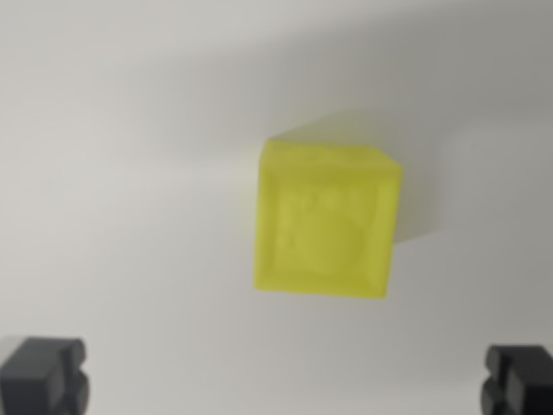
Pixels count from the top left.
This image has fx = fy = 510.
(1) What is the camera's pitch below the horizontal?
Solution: about 75 deg
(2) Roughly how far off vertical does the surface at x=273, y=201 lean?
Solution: about 86 deg
